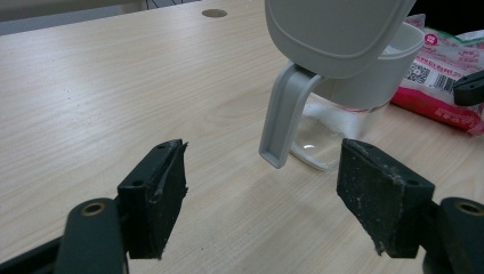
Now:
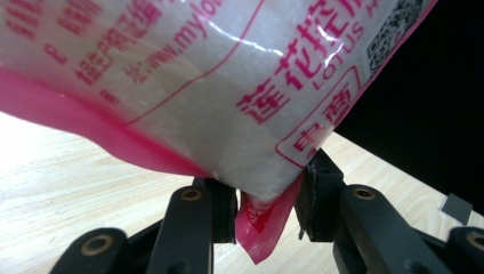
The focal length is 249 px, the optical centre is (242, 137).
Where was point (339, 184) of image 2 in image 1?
on the gripper
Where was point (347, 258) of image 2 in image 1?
on the gripper
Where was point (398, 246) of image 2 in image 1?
on the gripper
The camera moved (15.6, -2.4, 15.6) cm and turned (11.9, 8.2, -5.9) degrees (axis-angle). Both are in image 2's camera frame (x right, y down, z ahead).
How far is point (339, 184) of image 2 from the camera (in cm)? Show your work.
Same point in image 1: it moves with the camera, so can't triangulate
Depth by eye ~ 7.5 cm
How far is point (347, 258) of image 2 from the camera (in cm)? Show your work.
Same point in image 1: it moves with the camera, so can't triangulate
Depth by eye ~ 6.8 cm
